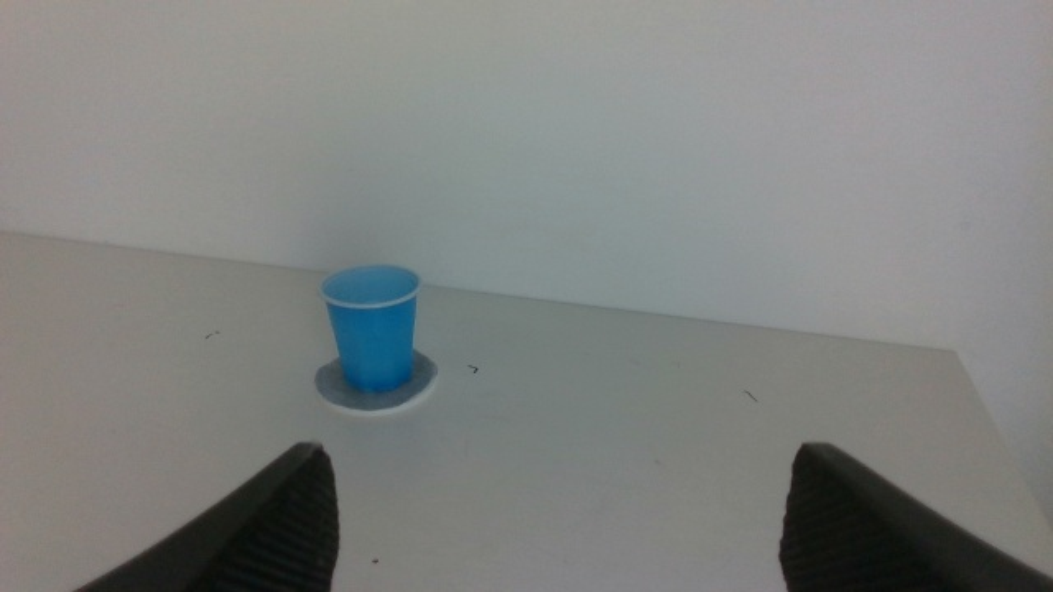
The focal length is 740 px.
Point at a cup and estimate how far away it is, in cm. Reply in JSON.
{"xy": [367, 293], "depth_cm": 54.6}
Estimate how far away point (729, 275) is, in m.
0.644
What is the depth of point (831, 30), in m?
0.541
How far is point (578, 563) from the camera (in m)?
0.404
